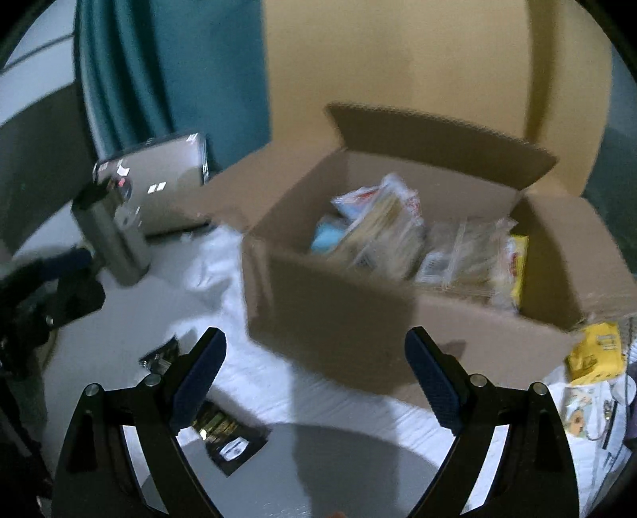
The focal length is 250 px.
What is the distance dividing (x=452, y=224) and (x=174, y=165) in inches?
16.44

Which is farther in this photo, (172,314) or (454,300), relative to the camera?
(172,314)

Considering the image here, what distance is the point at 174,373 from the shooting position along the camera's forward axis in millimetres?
69

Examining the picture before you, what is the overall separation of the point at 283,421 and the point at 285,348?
0.071m

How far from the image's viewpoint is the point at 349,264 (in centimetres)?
18.1

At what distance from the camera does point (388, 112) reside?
7.98 inches

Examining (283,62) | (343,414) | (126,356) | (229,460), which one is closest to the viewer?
(229,460)

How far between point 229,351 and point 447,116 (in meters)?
0.385

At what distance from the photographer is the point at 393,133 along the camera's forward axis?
0.788 ft

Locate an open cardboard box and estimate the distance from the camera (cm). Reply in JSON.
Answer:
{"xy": [358, 311], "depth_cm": 14.9}

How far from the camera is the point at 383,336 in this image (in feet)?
0.494

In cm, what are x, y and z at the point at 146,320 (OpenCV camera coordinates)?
(-22.1, 7.8, 25.9)

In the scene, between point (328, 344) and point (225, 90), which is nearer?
point (328, 344)

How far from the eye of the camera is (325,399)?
202mm

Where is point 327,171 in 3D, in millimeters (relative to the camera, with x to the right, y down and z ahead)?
(16, -111, 290)

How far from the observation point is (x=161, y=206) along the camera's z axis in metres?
0.356

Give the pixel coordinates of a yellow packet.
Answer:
[597,353]

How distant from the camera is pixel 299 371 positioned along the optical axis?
8.85 inches

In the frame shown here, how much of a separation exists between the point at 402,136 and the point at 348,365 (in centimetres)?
24.3
